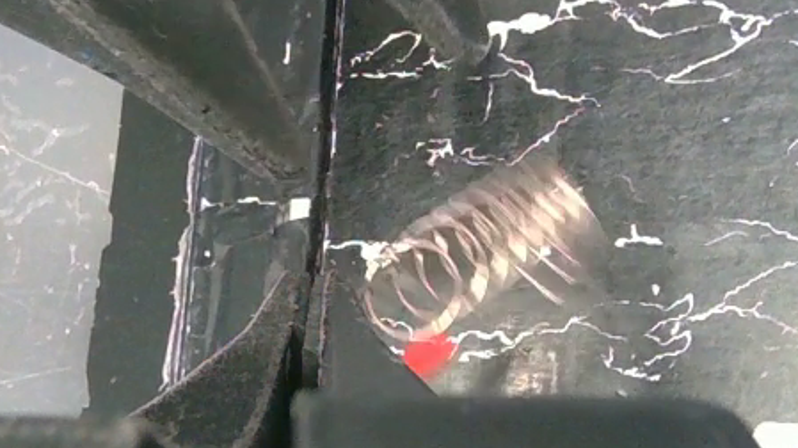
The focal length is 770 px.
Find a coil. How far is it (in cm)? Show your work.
Position in the image: (510, 233)
Endpoints: (366, 282), (594, 219)
Apparent size = sqrt((594 - 366)^2 + (282 - 219)^2) = 237 px
True size ≈ 9.7 cm
Distance = focal length * true size / apparent size = 770 * 9.7 / 237 = 31.5 cm
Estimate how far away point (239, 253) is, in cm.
36.3
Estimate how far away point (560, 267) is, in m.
0.30
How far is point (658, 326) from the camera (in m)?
0.28
